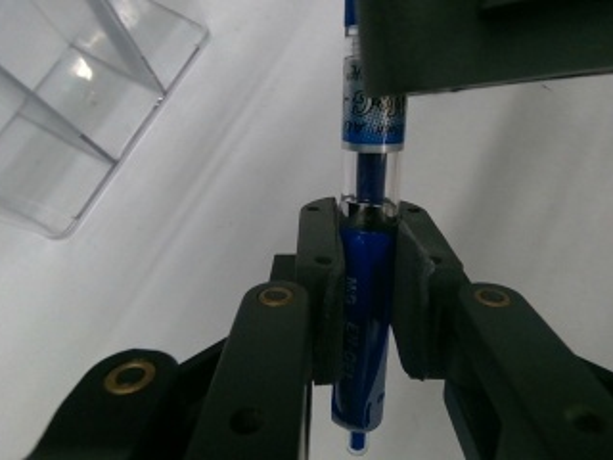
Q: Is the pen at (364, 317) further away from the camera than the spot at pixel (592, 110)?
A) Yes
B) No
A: B
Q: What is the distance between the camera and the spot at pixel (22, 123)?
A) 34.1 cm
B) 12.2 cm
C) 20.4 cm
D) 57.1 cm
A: C
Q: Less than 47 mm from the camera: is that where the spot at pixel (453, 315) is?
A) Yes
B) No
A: B
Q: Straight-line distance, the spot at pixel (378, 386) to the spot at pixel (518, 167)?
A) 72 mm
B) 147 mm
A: B
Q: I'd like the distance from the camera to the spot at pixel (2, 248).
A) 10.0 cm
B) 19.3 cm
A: B
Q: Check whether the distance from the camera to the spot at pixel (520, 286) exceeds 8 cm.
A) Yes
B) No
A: A
